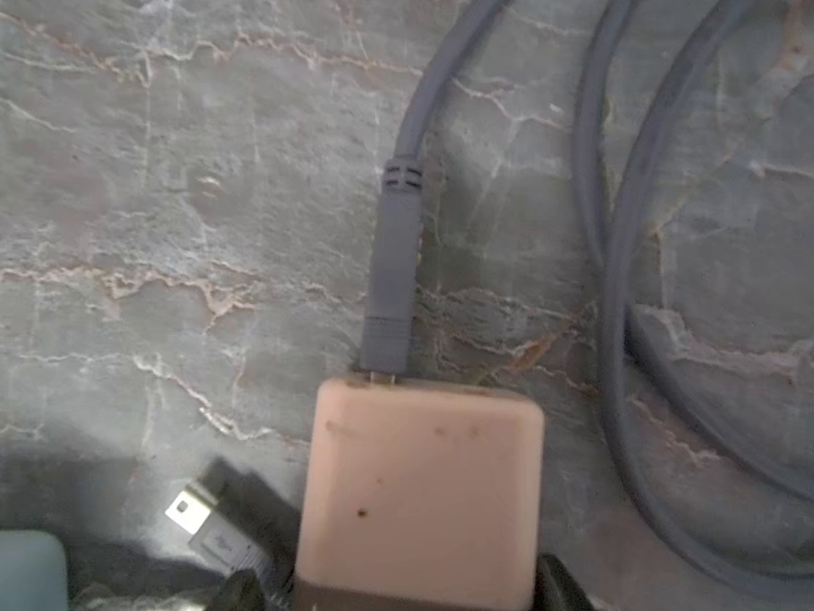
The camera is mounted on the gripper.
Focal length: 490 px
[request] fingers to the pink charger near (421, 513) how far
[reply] My estimate: 20 mm.
